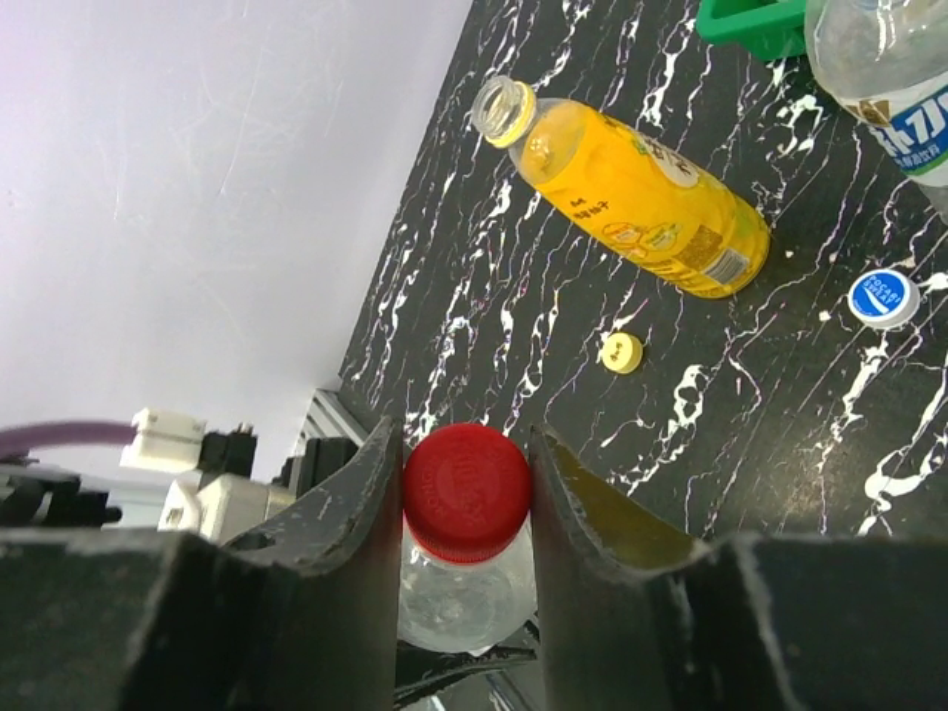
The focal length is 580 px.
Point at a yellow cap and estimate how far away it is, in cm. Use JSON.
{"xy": [619, 354], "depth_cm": 44.0}
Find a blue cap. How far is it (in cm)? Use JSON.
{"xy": [883, 296], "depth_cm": 30.5}
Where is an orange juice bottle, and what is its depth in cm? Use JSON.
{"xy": [662, 214], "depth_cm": 31.5}
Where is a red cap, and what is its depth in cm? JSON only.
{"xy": [465, 485], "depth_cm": 13.2}
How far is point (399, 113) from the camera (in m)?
0.808
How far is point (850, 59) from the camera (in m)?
0.200
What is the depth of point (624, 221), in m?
0.312
